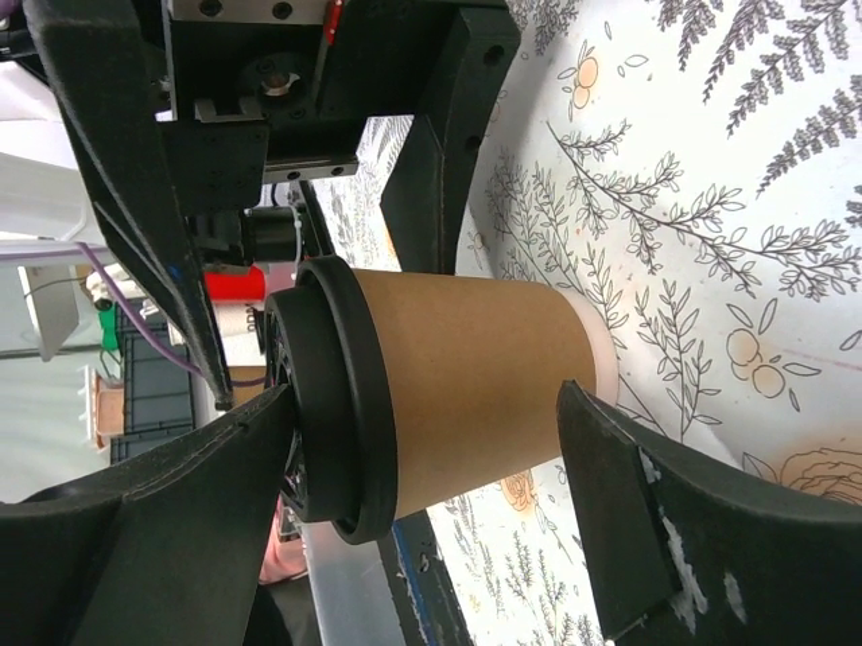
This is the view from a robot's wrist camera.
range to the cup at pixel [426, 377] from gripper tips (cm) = 1
